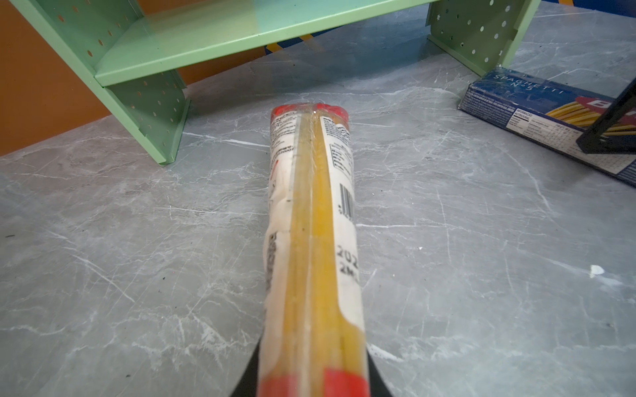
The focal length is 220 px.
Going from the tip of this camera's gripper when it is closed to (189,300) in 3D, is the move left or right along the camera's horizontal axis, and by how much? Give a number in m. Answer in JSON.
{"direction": "left", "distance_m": 0.113}

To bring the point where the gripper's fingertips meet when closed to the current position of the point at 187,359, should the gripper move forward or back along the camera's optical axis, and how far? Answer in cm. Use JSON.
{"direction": "forward", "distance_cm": 8.8}

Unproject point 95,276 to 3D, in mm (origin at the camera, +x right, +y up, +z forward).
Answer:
(-230, -83, 239)

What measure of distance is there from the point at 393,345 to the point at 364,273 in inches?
2.13

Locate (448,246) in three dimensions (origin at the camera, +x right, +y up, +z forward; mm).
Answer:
(126, -44, 203)

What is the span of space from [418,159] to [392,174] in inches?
1.52

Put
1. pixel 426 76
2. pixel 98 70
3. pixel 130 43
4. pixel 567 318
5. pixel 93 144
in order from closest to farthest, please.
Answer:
pixel 567 318 < pixel 98 70 < pixel 130 43 < pixel 426 76 < pixel 93 144

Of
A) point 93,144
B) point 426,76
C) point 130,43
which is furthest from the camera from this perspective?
point 93,144

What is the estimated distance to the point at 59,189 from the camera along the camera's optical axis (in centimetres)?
33.4

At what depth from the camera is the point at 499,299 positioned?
0.572 ft

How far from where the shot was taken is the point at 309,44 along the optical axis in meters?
0.503

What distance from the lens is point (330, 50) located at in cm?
47.2

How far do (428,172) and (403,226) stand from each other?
76 millimetres

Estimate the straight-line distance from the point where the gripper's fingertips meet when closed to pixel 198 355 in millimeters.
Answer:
146

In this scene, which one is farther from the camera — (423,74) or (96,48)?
(423,74)

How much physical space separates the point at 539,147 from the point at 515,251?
0.453 feet

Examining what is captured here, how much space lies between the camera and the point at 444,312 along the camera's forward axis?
0.175 m

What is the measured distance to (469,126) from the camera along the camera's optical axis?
28.4 centimetres

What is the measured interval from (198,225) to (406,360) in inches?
9.24

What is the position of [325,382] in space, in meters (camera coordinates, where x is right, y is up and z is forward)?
(0.004, -0.042, 0.053)

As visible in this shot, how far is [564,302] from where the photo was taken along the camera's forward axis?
0.167 m

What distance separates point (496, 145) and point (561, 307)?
6.54 inches

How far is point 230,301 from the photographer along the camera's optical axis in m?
0.203

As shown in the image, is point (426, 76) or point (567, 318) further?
point (426, 76)

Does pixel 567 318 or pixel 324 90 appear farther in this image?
pixel 324 90

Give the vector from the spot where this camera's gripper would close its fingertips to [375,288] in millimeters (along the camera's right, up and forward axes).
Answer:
(57, -25, 97)

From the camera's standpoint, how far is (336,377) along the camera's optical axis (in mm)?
54
